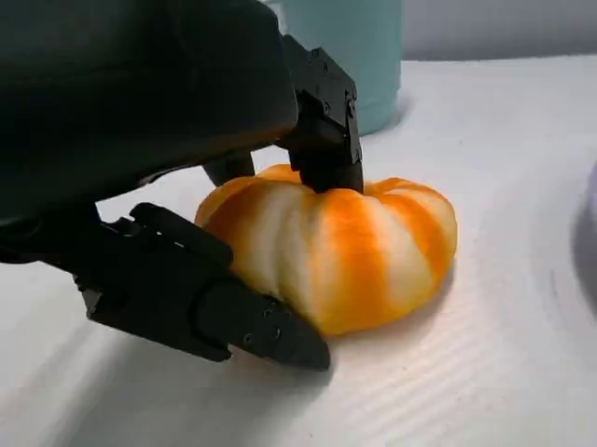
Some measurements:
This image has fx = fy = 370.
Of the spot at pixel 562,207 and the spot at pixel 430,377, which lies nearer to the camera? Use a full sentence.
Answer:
The nearer to the camera, of the spot at pixel 562,207 and the spot at pixel 430,377, is the spot at pixel 430,377.
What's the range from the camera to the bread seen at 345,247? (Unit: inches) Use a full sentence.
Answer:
The bread seen at 345,247 sits 4.5 in from the camera.
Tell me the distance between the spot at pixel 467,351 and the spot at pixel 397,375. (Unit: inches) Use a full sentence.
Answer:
The actual distance between the spot at pixel 467,351 and the spot at pixel 397,375 is close to 1.0 in.
